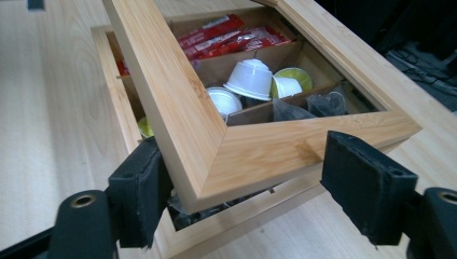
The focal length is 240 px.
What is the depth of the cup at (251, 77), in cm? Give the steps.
Actual size ≈ 4.0 cm
Edges: (232, 73), (270, 82)
Size in the image = √((270 - 232)² + (82 - 73)²) = 39 px
Distance from the camera = focal length × actual size / size in the image = 240 × 4.0 / 39 = 24.6 cm
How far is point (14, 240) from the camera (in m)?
0.18
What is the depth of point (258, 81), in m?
0.23
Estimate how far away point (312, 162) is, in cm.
10.8
